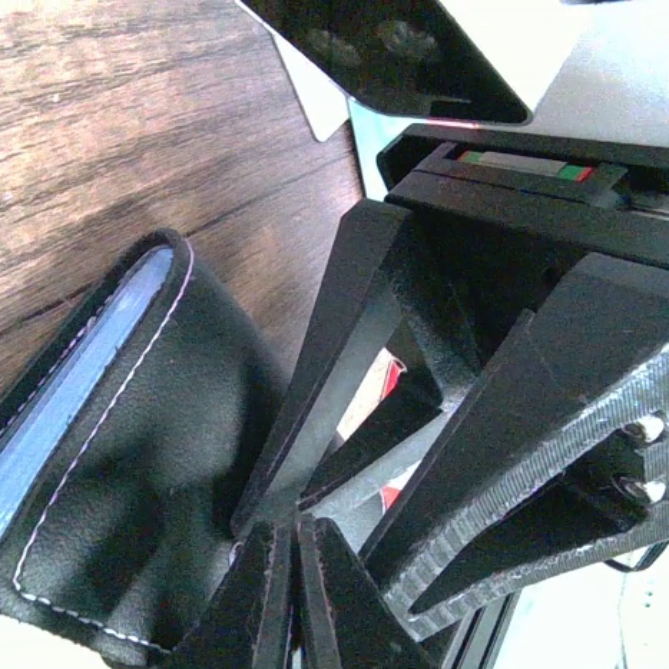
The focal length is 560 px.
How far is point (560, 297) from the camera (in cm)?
8.6
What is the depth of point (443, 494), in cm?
8.9
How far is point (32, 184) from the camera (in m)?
0.106
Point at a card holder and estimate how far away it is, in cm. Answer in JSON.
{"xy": [109, 557], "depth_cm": 9.3}
